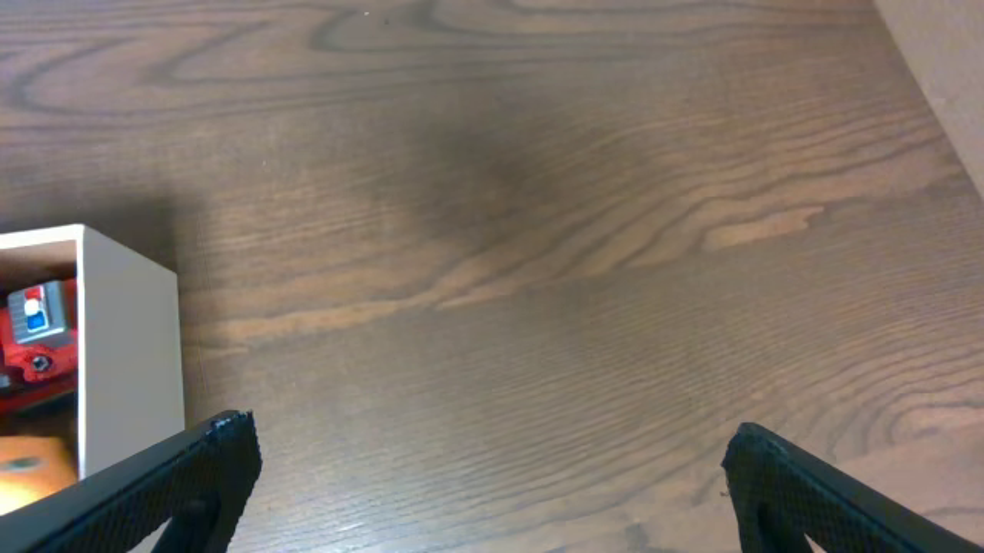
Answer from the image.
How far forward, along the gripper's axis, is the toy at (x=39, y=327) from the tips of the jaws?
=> 6.3 in.
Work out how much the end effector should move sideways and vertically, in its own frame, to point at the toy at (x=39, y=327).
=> Left by 9.7 in, down by 2.7 in.
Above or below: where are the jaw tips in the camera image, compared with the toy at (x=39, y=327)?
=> Below.
